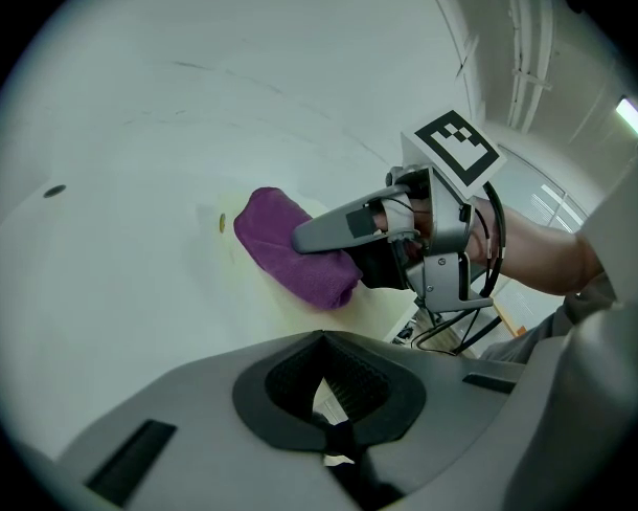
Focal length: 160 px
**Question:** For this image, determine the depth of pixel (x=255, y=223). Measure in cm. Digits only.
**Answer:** 15.9

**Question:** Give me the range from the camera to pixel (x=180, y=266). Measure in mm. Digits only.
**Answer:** 173

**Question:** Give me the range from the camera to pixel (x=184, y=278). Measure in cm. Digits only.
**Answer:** 16.5

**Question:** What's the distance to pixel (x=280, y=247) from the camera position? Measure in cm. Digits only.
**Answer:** 15.4

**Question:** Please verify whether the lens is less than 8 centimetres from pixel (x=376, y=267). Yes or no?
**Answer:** No.

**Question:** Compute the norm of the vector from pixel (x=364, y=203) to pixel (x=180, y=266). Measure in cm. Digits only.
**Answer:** 23.4

